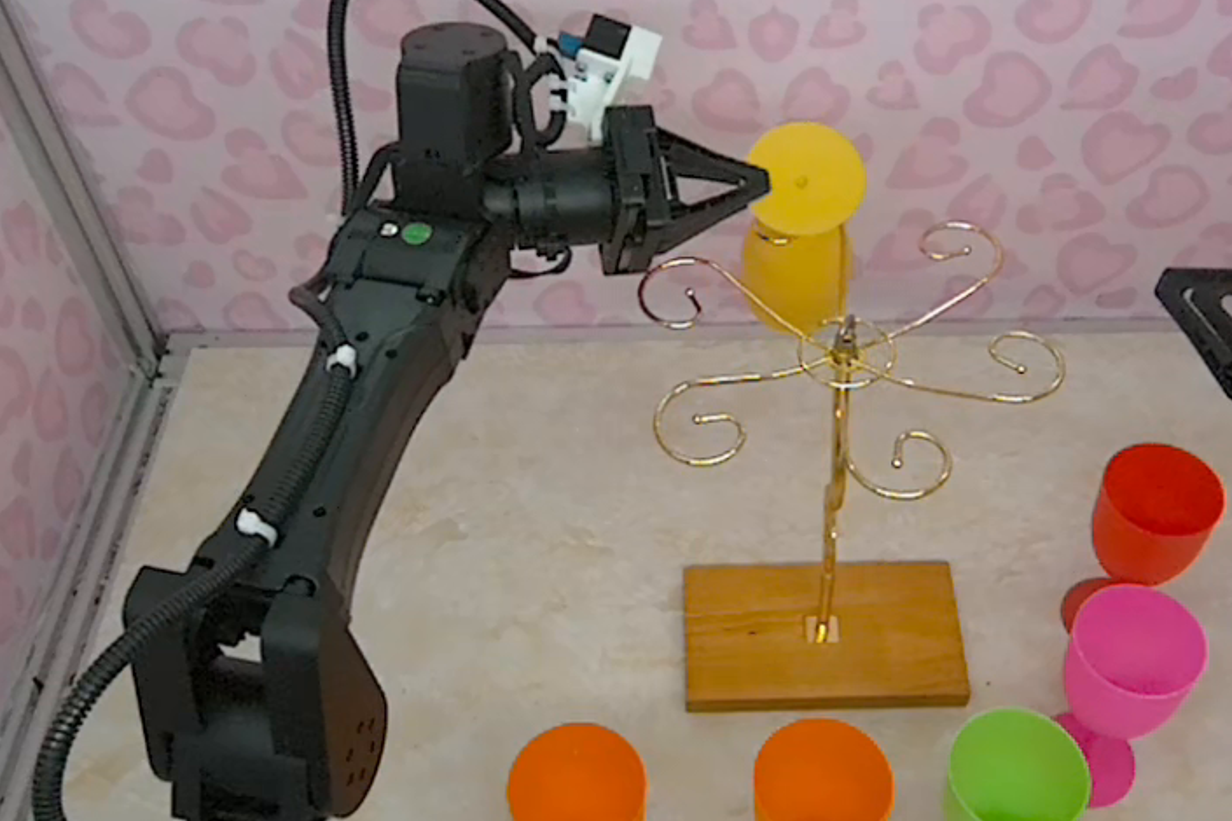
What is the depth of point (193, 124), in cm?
108.4
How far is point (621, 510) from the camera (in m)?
1.098
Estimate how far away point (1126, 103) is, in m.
1.081
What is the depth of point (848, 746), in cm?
78.5
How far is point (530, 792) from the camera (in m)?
0.779
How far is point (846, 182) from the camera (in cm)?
80.4
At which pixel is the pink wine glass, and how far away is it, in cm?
(1131, 664), 82.0 cm
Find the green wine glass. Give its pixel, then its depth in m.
(1016, 792), 0.823 m
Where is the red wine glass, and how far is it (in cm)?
(1154, 509), 91.6 cm
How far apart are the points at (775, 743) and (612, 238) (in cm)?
31.6
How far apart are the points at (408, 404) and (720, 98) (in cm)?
52.5
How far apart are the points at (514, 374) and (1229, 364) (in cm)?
73.4
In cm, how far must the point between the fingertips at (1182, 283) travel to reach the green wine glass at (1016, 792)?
34.4
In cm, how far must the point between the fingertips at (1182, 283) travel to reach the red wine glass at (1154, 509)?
29.5
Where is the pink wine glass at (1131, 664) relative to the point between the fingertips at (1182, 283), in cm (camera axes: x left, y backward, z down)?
-2.7, -16.1, 21.9
